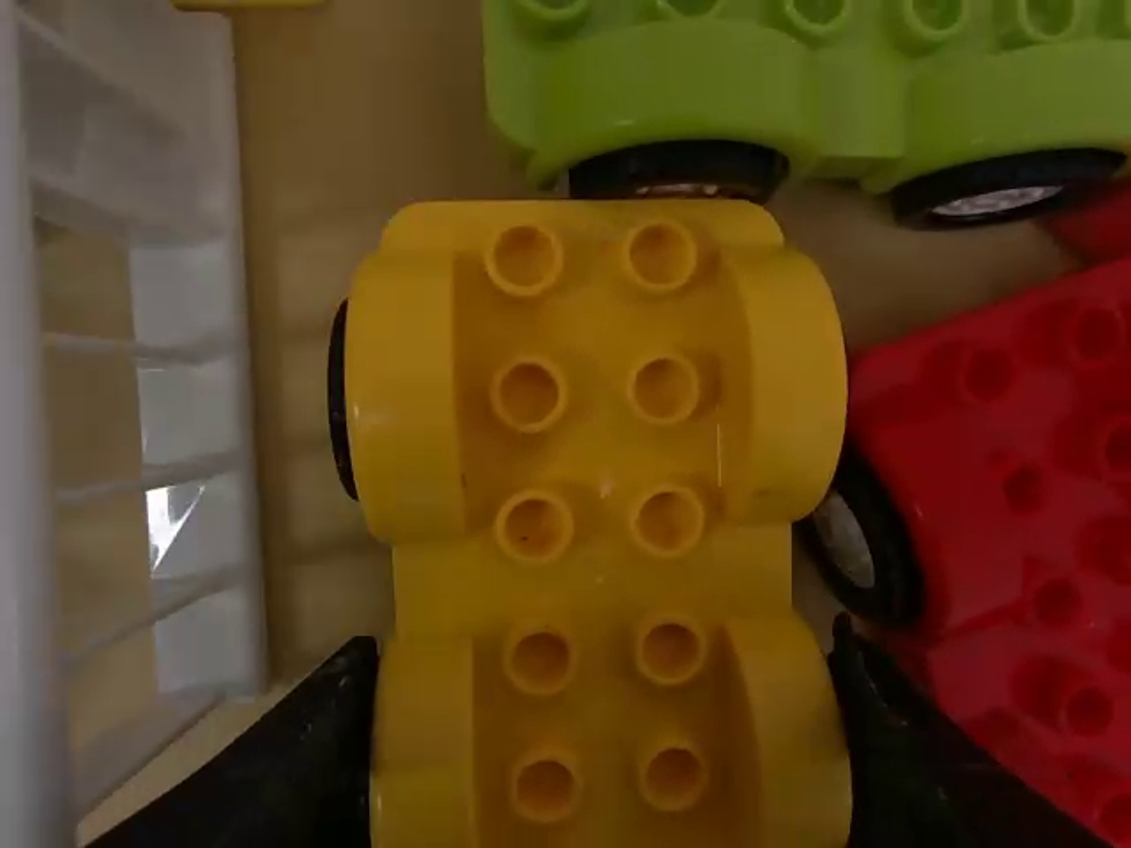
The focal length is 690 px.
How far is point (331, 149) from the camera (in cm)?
10.1
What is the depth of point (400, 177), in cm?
10.2
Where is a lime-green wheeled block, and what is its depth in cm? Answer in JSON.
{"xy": [877, 92], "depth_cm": 8.9}
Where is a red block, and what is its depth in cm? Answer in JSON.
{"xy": [992, 419], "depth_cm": 9.1}
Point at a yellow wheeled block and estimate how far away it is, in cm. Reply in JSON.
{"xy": [594, 389], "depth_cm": 7.5}
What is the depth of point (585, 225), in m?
0.075
